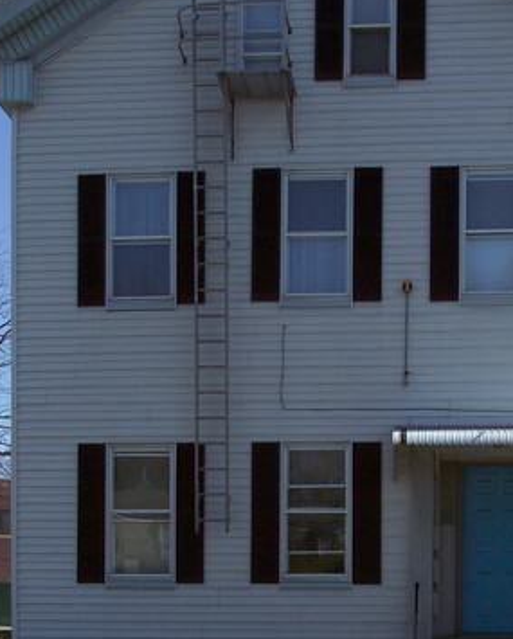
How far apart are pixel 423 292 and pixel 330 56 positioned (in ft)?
10.3

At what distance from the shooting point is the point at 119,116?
1730 centimetres

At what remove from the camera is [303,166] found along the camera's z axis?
665 inches

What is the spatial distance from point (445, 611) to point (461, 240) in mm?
4472

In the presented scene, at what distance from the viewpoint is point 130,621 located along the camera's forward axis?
658 inches

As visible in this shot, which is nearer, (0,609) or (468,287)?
(468,287)

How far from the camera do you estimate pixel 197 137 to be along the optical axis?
55.4 ft

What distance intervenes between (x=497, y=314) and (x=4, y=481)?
55412 millimetres

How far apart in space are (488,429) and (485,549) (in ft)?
5.75

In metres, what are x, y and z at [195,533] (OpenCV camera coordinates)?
(-0.73, 2.56, 16.65)

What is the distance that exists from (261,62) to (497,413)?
516 cm

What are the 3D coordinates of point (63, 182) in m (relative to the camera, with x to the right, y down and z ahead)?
(-2.40, -1.71, 17.36)

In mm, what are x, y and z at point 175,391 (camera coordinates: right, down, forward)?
(-976, 868, 16825)

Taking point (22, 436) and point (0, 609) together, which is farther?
point (0, 609)

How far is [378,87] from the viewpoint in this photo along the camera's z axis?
16.8 meters

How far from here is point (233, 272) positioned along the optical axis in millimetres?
16869

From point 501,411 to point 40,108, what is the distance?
22.5 ft

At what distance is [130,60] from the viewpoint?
17.3 meters

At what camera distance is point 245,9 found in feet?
56.7

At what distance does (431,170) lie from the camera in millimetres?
16631
